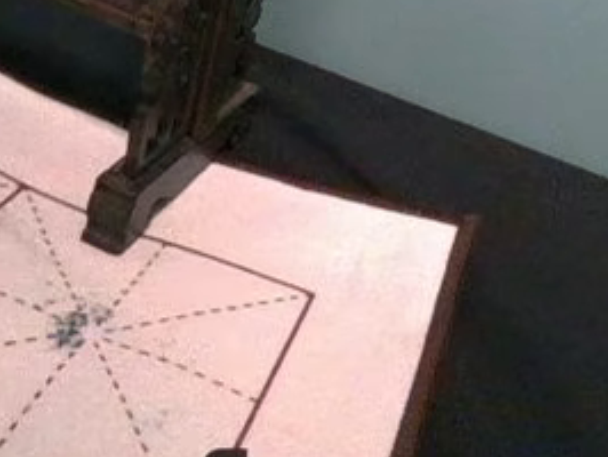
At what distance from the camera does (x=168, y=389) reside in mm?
246

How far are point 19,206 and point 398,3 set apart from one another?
0.633 ft

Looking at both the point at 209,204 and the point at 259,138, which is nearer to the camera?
the point at 209,204

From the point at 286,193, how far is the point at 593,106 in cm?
15.7

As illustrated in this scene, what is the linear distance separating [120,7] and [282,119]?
95 mm

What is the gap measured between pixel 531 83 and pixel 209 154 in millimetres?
158

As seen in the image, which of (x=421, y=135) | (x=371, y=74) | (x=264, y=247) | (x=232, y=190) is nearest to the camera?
(x=264, y=247)

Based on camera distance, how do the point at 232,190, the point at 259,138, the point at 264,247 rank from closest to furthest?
1. the point at 264,247
2. the point at 232,190
3. the point at 259,138

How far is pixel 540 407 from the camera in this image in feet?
0.894

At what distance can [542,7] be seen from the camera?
380 millimetres

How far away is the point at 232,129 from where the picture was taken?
1.116ft

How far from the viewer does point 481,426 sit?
0.261m

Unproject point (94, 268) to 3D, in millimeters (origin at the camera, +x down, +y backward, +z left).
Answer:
(12, -278, 62)

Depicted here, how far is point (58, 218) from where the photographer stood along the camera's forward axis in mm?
292

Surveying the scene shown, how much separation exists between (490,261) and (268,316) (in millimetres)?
94

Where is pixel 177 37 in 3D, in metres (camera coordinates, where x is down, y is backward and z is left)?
(-0.057, -0.270, 0.037)

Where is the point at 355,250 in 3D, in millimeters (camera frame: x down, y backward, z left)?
(7, -310, -18)

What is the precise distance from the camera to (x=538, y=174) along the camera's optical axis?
1.273 ft

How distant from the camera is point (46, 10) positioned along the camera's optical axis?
389 mm

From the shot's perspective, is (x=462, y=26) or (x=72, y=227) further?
(x=462, y=26)

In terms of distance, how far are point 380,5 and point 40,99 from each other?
153mm

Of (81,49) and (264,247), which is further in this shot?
(81,49)

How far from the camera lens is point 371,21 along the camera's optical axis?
404mm
